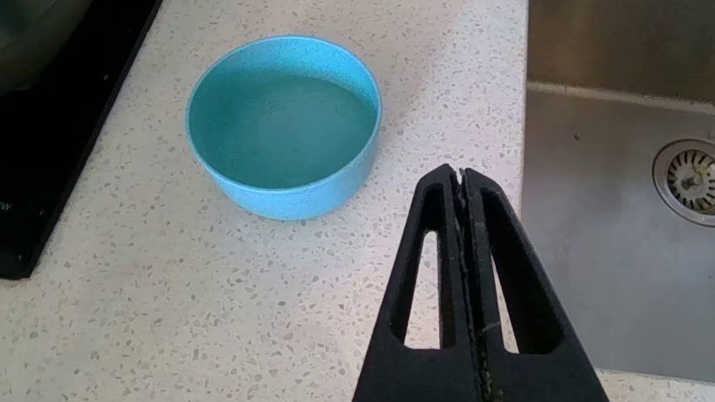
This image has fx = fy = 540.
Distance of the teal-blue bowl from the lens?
38.7 cm

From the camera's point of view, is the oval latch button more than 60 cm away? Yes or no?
I can't see the oval latch button here.

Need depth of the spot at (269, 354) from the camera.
32.8 cm

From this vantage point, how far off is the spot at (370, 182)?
37.7 cm

